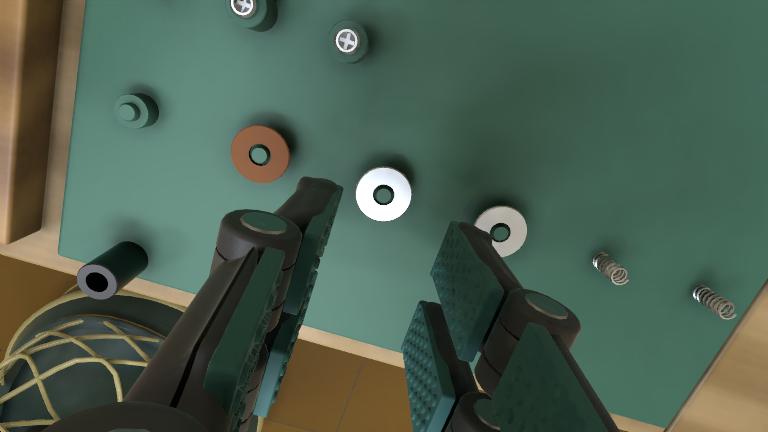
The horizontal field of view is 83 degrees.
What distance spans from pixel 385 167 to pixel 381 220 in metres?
0.02

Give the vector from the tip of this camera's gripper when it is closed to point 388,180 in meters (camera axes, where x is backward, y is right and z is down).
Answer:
(-0.046, 0.005, -0.038)

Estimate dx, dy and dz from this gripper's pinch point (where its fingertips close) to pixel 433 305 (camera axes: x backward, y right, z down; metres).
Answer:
(-0.016, 0.019, 0.005)

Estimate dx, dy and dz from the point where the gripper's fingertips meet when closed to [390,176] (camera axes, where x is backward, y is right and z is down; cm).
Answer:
(-4.5, 0.6, -4.0)

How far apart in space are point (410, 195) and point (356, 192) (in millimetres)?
22

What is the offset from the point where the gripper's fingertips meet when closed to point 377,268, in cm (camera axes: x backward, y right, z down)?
(-6.8, 0.0, 0.0)

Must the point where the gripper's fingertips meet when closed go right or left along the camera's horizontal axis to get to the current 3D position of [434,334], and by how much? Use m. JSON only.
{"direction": "right", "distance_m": 0.018}

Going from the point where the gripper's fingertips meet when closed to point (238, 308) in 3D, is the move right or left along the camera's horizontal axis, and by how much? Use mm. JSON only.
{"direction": "left", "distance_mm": 17}

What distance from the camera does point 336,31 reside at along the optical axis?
0.488 feet

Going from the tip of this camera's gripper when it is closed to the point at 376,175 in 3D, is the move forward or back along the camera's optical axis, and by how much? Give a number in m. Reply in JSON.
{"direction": "forward", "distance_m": 0.045}

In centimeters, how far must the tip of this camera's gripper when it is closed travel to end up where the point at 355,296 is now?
7.5

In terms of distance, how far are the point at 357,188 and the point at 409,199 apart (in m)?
0.02

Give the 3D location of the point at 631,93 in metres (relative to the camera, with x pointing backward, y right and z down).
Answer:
(-0.172, 0.098, -0.049)

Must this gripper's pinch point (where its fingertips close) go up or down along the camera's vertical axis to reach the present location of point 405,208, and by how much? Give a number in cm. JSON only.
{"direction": "up", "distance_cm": 2.7}

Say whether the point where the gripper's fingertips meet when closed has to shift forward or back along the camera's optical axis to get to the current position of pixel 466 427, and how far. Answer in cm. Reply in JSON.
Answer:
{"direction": "back", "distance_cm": 3.0}

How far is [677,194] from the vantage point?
0.18 metres

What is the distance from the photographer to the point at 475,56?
168mm

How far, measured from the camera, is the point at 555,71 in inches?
6.67

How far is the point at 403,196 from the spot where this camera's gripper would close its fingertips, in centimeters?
5.8

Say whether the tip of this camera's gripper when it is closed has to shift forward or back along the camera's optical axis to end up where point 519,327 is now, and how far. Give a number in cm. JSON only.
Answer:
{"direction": "back", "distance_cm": 3.8}
